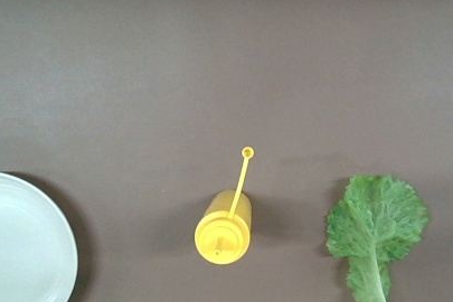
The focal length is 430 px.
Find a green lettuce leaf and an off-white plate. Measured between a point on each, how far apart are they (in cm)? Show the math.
Green lettuce leaf: pixel (379, 219), depth ≈ 50.5 cm
Off-white plate: pixel (1, 253), depth ≈ 49.9 cm
Gap across the image ≈ 44.2 cm
Depth gap = 50.5 − 49.9 = 0.6 cm
Distance = √(gap across the image² + depth gap²) = √(44.2² + 0.6²) = 44.2 cm
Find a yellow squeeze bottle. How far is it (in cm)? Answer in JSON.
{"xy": [223, 229], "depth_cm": 36.2}
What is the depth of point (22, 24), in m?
0.482
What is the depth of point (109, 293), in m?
0.515
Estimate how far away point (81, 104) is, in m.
0.493
